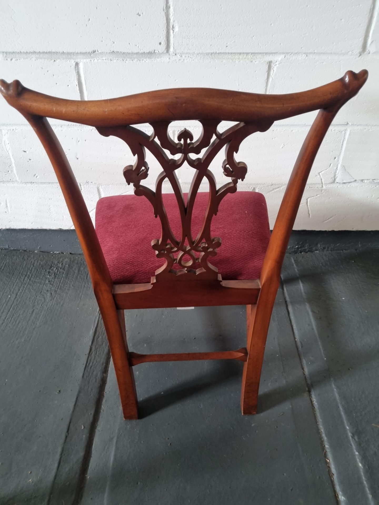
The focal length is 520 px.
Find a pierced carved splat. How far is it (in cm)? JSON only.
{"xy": [160, 142], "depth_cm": 98.4}
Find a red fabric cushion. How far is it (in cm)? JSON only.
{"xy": [142, 227], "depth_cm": 134.1}
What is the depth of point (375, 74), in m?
1.606
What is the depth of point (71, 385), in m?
1.612
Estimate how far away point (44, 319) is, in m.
1.824
